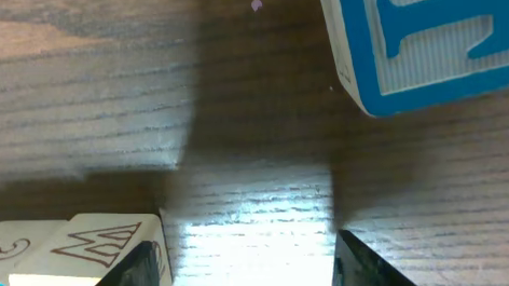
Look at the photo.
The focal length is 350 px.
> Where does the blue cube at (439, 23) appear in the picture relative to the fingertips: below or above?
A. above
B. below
A
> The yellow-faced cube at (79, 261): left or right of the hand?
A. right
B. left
B
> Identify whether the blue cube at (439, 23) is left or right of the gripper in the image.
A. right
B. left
A
